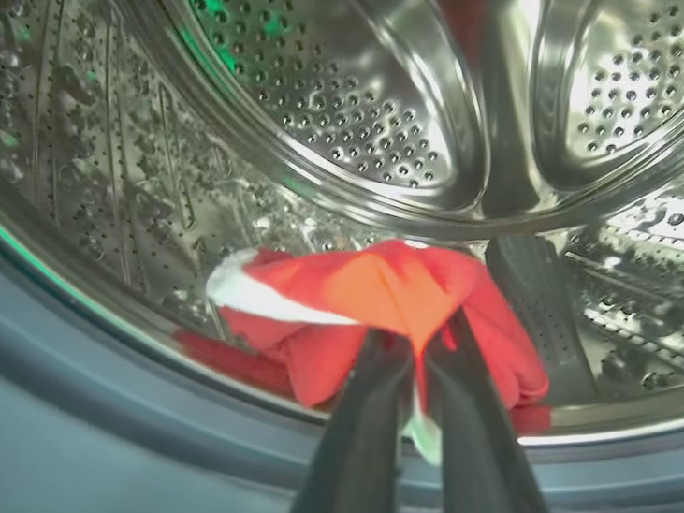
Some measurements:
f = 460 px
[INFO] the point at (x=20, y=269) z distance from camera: 154mm
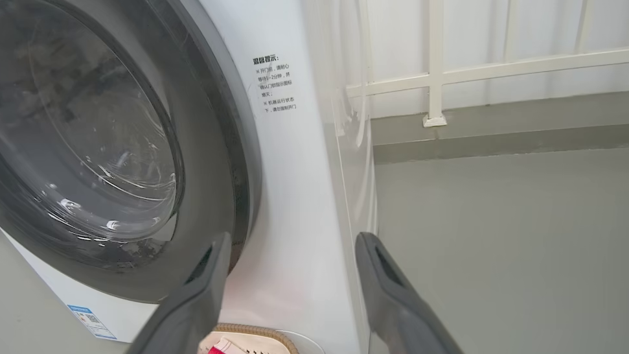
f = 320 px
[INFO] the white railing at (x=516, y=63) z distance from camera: 1067mm
